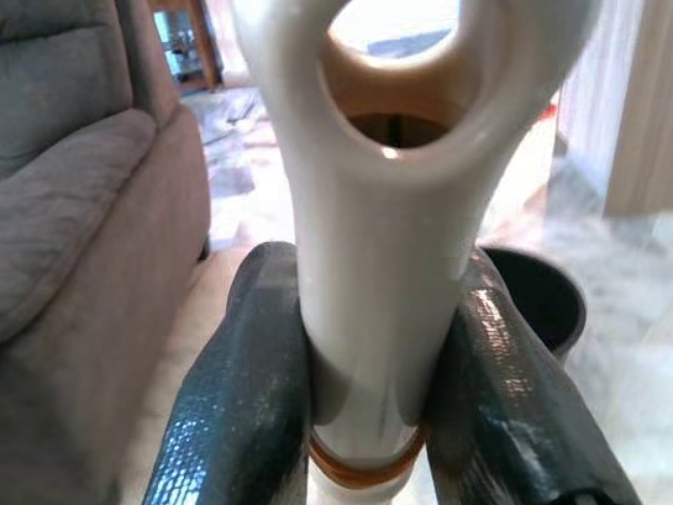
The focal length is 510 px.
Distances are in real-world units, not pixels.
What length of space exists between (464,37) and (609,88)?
143.2 centimetres

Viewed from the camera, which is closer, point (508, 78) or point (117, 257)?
point (508, 78)

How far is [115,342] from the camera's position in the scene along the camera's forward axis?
854mm

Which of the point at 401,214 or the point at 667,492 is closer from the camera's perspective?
the point at 401,214

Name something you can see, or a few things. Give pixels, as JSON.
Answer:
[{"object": "white brush handle", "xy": [401, 127]}]

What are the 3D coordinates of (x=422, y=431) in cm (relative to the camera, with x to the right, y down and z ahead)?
(1.4, 3.0, 8.5)

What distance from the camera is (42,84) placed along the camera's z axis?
952 millimetres

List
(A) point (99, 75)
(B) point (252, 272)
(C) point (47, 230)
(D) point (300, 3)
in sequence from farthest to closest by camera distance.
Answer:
(A) point (99, 75)
(C) point (47, 230)
(B) point (252, 272)
(D) point (300, 3)

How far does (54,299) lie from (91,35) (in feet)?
1.797

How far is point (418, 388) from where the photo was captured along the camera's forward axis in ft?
0.243

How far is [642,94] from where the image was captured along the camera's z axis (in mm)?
1158

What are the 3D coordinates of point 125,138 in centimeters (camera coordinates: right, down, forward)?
(-41.1, -22.1, 96.4)

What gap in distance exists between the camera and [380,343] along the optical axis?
0.066 meters

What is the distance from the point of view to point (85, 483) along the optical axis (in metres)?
0.837

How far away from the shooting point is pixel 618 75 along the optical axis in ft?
4.004

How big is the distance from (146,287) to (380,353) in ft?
3.163

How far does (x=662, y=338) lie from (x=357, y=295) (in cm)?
118.6

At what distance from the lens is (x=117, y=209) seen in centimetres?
88.2
